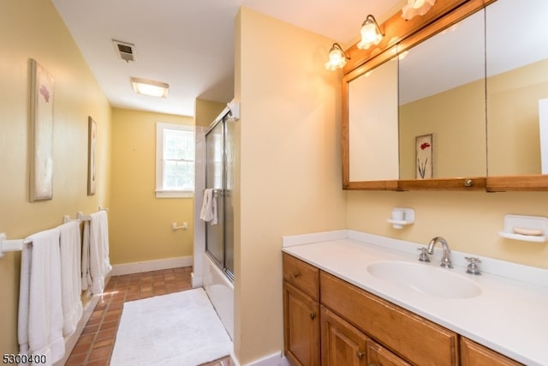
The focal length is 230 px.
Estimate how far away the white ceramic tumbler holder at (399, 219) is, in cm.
145.4
